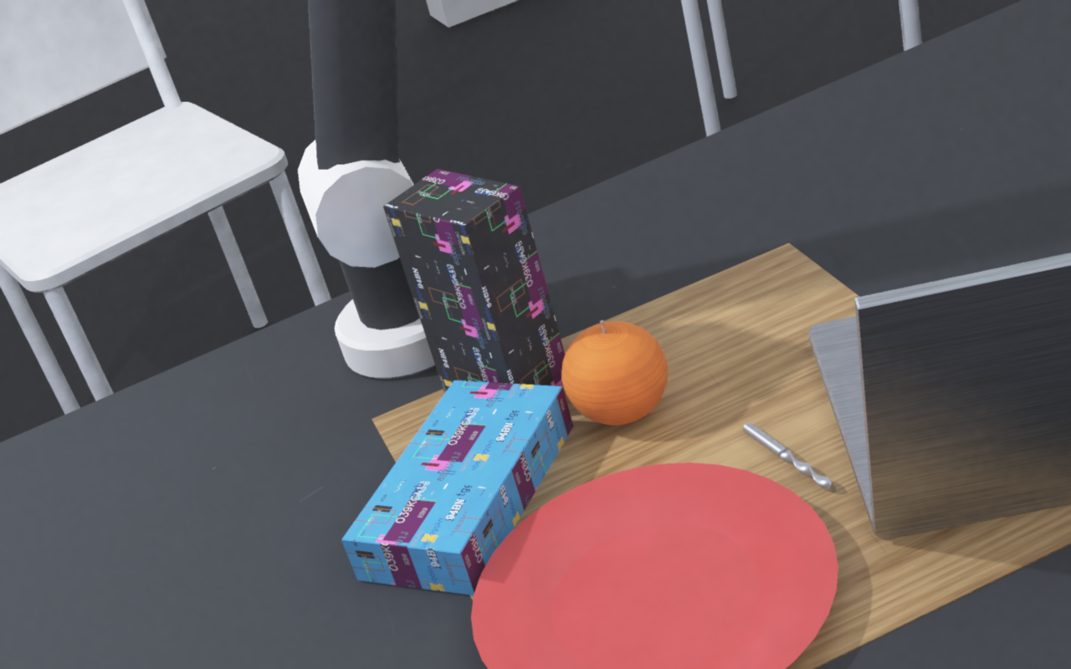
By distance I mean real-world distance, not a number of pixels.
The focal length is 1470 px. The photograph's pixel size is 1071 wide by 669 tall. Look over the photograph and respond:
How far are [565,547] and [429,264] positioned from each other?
0.238m

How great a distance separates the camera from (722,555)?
913 mm

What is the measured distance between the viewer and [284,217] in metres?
2.303

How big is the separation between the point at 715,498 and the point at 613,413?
111mm

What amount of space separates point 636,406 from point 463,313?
14.4 cm

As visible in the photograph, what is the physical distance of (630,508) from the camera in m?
0.963

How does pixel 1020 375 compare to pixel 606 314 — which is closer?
pixel 1020 375

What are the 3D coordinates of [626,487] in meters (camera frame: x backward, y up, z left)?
(-0.976, -0.102, -0.060)

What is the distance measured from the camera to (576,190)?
115.87 inches

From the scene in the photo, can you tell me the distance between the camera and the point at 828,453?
0.977 meters

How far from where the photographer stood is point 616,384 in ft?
3.326

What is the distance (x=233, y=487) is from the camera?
3.629 ft

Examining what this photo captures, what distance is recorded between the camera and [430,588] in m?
0.954

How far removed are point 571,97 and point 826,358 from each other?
235.1cm

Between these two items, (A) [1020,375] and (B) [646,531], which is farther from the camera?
(B) [646,531]

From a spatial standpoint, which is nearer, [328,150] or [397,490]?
[397,490]

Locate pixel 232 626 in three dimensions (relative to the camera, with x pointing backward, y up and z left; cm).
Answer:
(-97.3, -19.4, 20.1)
